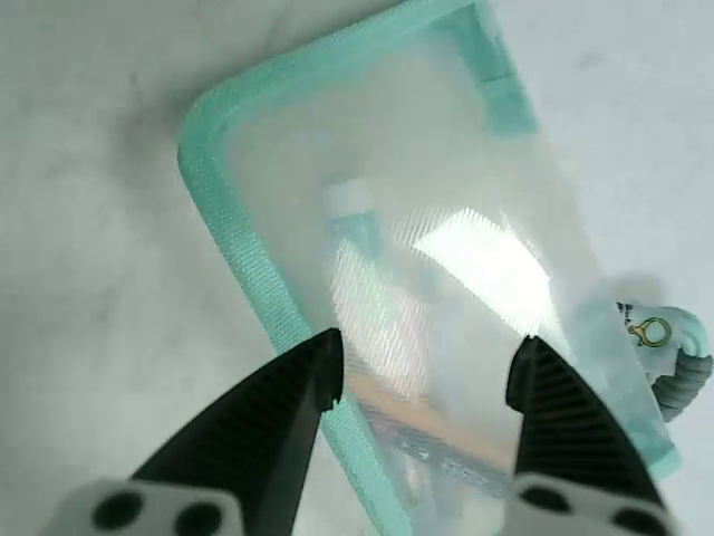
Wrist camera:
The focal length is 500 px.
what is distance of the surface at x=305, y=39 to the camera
The surface at x=305, y=39 sits about 0.199 metres away.

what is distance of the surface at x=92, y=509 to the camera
The surface at x=92, y=509 sits about 0.071 metres away.

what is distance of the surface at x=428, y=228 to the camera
The surface at x=428, y=228 sits about 0.222 metres away.

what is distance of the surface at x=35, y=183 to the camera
The surface at x=35, y=183 sits about 0.188 metres away.

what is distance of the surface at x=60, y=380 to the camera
The surface at x=60, y=380 sits about 0.202 metres away.

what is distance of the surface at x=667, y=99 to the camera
The surface at x=667, y=99 sits about 0.233 metres away.

